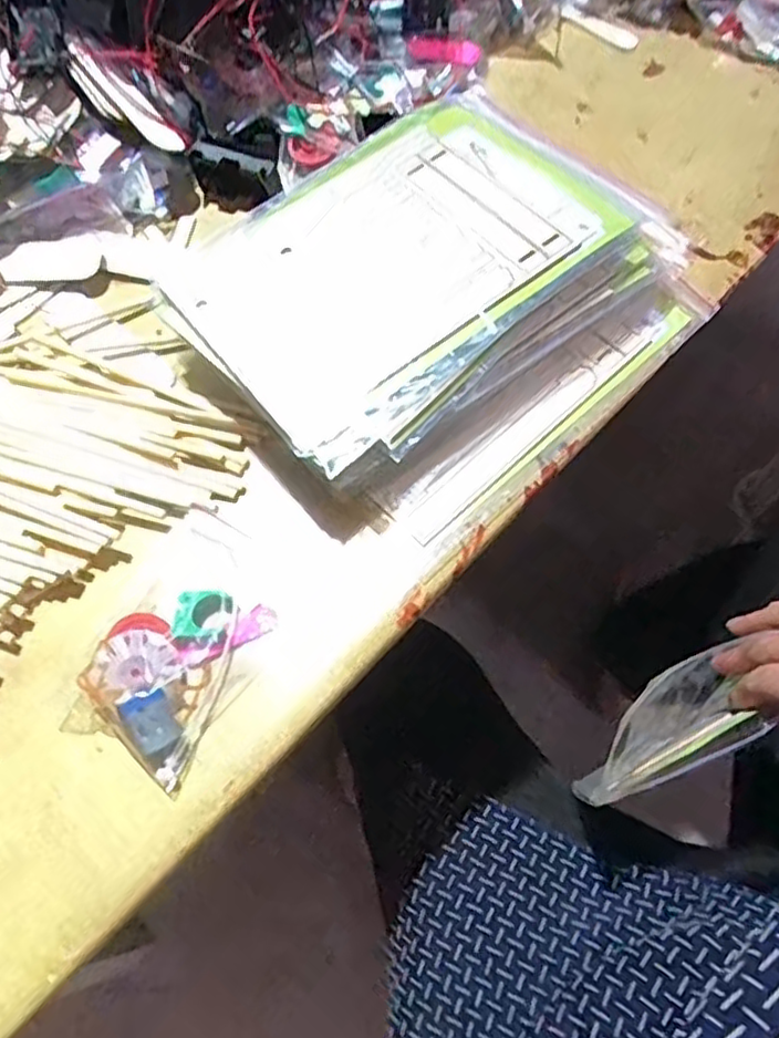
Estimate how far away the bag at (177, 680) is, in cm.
33.6
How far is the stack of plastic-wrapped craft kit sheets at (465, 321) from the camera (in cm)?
40.5
